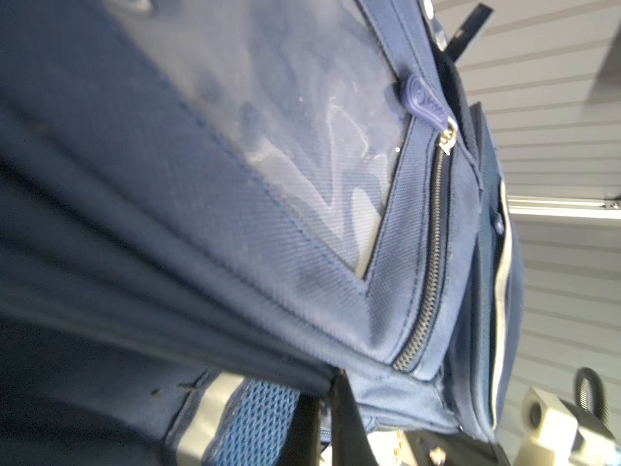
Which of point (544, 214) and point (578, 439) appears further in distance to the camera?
point (544, 214)

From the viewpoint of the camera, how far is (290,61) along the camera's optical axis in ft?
0.227

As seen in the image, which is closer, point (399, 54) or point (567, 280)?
point (399, 54)

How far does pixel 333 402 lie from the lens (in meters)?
0.073

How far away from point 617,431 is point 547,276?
1.054 ft

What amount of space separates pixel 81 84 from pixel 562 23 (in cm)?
55.3

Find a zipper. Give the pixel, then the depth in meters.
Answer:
(432, 258), 0.104 meters

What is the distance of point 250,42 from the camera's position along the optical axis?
61 millimetres

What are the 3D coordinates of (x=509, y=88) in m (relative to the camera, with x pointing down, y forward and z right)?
(-0.245, 0.456, 0.362)

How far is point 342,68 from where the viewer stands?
84 mm

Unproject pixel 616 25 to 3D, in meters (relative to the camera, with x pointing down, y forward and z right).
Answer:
(-0.261, 0.328, 0.411)

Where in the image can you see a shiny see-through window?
(314, 133)

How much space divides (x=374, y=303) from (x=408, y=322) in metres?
0.017

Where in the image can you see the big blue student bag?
(192, 202)

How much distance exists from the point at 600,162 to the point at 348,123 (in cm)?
76.5

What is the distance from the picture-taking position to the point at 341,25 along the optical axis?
0.083 meters

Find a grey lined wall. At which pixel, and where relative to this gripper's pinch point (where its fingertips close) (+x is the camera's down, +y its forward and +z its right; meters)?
[604,307], offset (0.116, 0.494, 0.699)

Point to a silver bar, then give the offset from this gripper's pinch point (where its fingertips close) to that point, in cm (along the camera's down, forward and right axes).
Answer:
(596, 212), offset (-10.1, 54.2, 73.6)

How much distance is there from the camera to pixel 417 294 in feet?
0.314

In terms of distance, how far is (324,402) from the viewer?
75 millimetres

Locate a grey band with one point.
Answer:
(202, 412)

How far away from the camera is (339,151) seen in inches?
3.38

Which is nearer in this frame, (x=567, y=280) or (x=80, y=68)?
(x=80, y=68)
